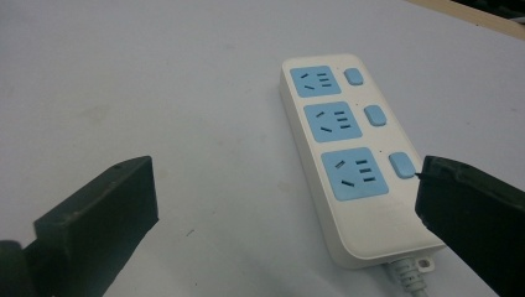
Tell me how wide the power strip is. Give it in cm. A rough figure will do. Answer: Roughly 7 cm.
